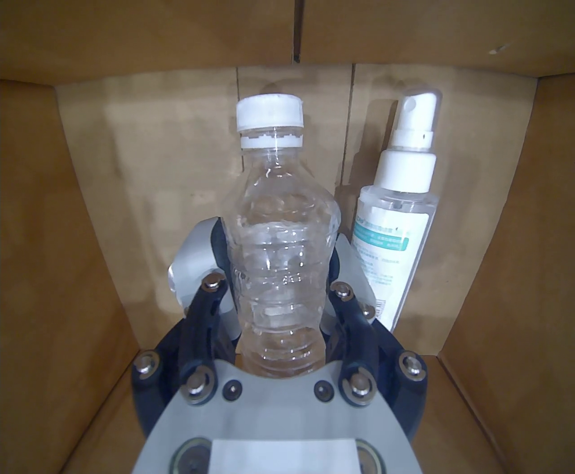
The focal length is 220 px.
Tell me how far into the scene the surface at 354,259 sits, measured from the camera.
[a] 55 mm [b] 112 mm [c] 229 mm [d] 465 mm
b
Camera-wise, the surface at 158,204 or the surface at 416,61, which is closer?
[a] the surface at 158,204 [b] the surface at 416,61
b
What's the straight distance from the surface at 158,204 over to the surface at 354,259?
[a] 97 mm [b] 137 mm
b
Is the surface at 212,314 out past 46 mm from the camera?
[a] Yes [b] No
a
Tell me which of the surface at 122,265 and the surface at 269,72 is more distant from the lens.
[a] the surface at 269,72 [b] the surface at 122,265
b
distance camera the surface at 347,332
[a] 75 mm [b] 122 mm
a
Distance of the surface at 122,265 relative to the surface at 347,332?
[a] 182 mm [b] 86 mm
a
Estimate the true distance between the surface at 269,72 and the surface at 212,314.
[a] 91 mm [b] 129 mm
b
